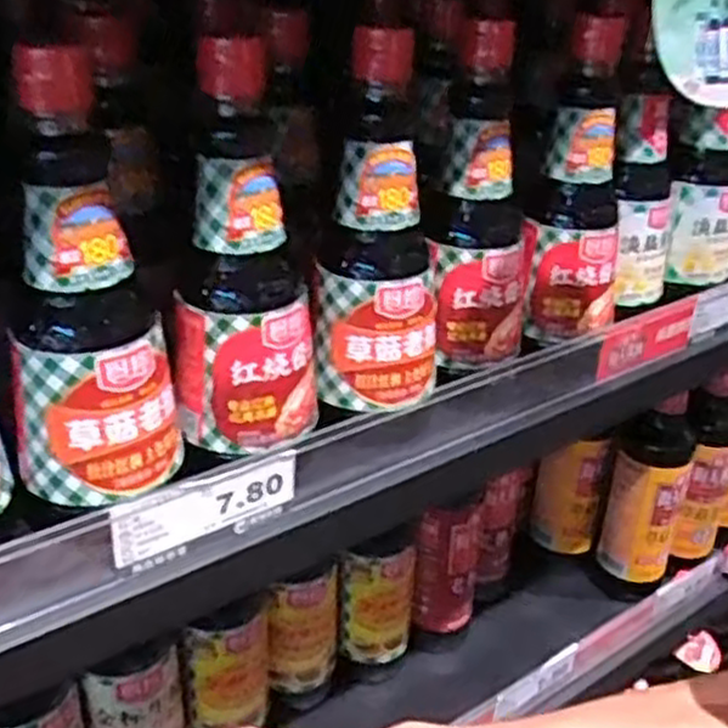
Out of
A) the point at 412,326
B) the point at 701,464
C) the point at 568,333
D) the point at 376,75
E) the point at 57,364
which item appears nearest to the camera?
the point at 57,364

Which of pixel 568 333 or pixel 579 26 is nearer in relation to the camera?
pixel 579 26

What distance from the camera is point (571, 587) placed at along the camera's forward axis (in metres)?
0.797

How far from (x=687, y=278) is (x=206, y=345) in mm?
389

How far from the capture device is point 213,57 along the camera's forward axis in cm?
35.2

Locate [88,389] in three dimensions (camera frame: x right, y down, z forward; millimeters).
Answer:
(-117, 11, 360)

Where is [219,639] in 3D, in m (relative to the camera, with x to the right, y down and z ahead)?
(-0.096, 0.183, 0.571)

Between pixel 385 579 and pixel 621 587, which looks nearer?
pixel 385 579

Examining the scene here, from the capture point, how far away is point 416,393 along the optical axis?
0.462 m

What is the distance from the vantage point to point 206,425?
1.371ft

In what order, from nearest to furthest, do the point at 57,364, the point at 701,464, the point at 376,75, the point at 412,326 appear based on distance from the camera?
the point at 57,364 < the point at 376,75 < the point at 412,326 < the point at 701,464

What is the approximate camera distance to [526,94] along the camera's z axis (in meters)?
0.673

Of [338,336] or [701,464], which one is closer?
[338,336]

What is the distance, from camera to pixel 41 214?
33.8cm

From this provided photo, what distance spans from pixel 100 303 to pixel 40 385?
0.043 metres

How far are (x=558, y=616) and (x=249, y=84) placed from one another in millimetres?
569

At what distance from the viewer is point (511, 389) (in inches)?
19.62

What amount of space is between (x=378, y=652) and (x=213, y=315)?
1.254 feet

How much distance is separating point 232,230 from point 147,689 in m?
0.320

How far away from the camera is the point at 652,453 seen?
2.315 ft

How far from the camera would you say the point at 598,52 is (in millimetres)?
489

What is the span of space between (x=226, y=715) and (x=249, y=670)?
0.040 meters

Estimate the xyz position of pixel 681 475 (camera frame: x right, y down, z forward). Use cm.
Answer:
(26.9, 9.5, 72.3)
